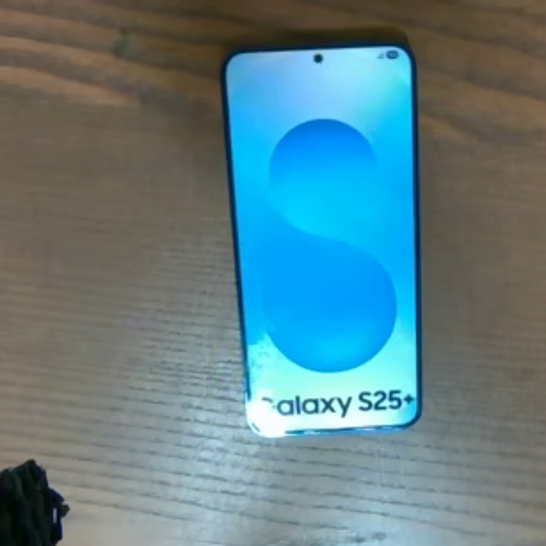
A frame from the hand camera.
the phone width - 7 centimeters.
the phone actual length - 16 centimeters.
